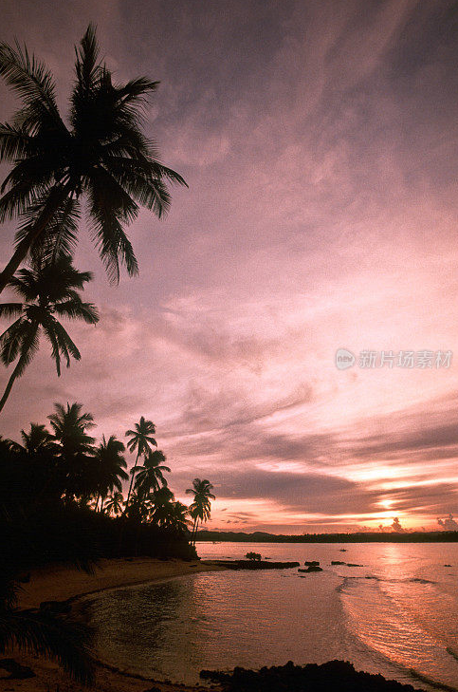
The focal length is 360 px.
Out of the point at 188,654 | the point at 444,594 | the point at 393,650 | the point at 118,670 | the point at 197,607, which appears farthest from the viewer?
the point at 444,594

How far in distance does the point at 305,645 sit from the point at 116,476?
2736 centimetres

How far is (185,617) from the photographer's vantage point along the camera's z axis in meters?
17.6

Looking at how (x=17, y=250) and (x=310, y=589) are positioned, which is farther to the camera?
(x=310, y=589)

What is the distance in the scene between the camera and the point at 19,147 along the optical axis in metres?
10.2

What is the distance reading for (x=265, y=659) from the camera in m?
11.8

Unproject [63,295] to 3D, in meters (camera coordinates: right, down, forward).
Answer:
(-8.98, -2.68, 19.53)

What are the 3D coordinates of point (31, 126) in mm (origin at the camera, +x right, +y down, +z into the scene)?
(-5609, -6210, 10460)

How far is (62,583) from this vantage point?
2315cm

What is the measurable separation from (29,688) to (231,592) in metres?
24.4

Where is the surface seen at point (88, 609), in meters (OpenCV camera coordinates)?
(-7.11, 13.38, 17.65)

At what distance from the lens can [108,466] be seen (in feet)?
119

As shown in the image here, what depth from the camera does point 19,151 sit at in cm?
1029

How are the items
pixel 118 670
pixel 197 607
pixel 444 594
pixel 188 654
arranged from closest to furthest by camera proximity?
pixel 118 670 → pixel 188 654 → pixel 197 607 → pixel 444 594

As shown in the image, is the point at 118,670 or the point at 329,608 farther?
the point at 329,608

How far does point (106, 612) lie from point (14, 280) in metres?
17.5

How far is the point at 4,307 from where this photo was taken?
18.7 metres

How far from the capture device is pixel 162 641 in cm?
1322

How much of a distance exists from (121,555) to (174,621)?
903 inches

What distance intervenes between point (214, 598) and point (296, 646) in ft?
40.5

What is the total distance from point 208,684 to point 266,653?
4.33 meters

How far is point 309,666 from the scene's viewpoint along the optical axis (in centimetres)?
1002
